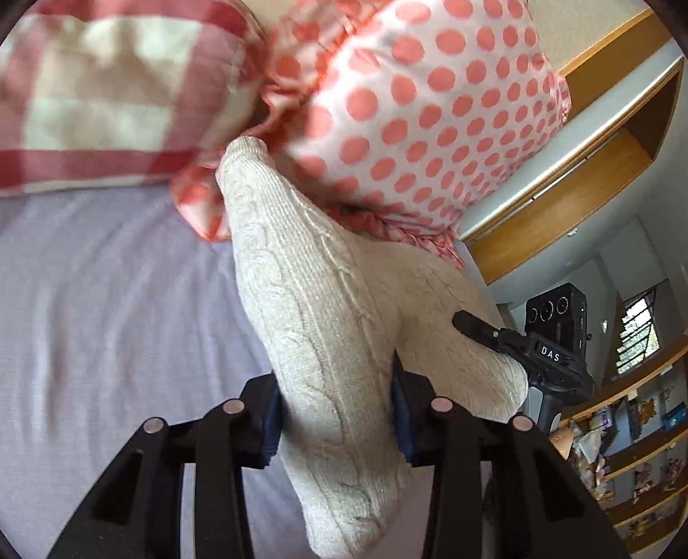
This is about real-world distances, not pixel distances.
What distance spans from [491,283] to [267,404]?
6.128 ft

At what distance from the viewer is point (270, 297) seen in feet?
0.35

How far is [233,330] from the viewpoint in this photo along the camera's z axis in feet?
0.54

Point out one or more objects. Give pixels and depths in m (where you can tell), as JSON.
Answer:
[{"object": "purple bed", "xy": [92, 307]}, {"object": "cream knit", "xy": [322, 316], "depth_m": 0.102}, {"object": "checked pillow", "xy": [92, 81]}, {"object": "dotted pillow", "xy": [430, 104], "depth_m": 0.208}]

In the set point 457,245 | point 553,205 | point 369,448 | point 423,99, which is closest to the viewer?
point 369,448

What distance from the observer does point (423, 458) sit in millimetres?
67

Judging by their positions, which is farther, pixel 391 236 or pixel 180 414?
pixel 391 236

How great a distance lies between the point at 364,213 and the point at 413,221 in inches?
3.82

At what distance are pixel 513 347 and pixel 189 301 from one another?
21.0 cm

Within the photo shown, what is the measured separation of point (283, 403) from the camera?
9.3cm

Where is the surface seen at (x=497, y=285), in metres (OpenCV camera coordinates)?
(1.063, 0.035, 1.715)

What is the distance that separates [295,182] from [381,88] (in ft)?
0.36

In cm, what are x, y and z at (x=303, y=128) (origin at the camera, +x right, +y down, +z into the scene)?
(-3.2, -12.4, 20.2)

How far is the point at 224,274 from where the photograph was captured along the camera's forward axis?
0.596ft

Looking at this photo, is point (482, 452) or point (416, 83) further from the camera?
point (416, 83)

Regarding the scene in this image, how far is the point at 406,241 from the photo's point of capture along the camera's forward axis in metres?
0.40

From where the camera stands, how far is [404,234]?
403 mm

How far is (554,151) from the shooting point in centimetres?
55.0
